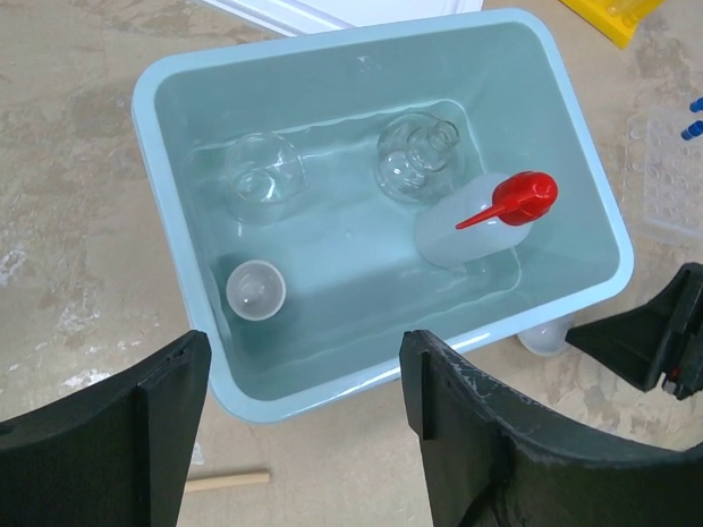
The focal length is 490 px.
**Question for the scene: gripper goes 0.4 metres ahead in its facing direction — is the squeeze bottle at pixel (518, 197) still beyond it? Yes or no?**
No.

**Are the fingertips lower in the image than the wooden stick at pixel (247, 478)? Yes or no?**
No.

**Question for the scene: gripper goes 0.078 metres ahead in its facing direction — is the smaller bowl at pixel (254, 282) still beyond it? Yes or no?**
Yes.

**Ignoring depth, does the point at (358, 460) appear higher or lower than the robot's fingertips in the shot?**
The point at (358, 460) is lower in the shot.

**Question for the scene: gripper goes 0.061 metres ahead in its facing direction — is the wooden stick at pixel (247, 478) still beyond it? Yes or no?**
No.

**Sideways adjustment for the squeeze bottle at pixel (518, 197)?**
From here, 127 millimetres to the right.

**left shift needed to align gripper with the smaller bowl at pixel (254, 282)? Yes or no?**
Yes.

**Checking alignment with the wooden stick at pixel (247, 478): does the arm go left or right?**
Should be left.

